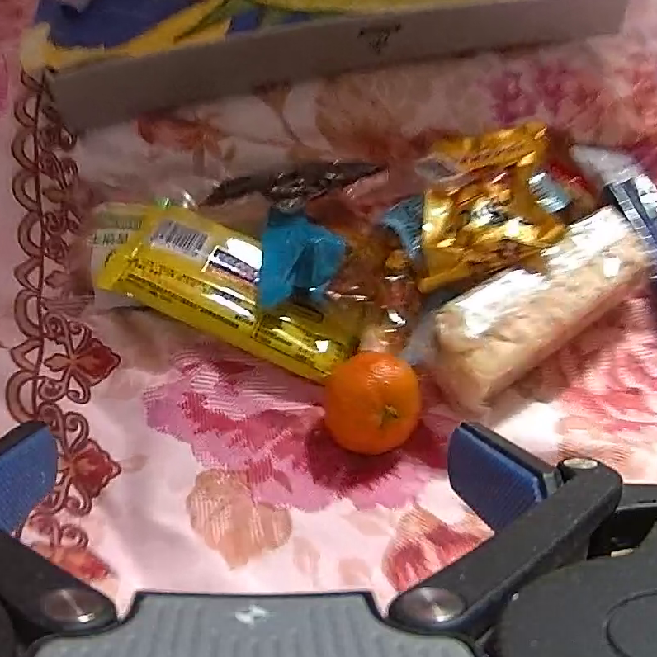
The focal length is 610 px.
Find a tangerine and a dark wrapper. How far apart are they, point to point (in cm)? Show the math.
Tangerine: pixel (371, 402), depth: about 21.4 cm
Dark wrapper: pixel (299, 186), depth: about 28.4 cm
Gap across the image: about 9.0 cm
Depth gap = 28.4 - 21.4 = 7.0 cm
Straight-line distance = sqrt(gap across the image^2 + depth gap^2) = sqrt(9.0^2 + 7.0^2) = 11.4 cm
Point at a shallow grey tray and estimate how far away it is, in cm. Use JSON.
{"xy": [332, 54], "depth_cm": 30.2}
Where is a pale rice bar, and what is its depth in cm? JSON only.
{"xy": [538, 318], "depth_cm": 22.1}
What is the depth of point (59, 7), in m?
0.35
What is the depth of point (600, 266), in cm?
23.9
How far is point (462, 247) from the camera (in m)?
0.25
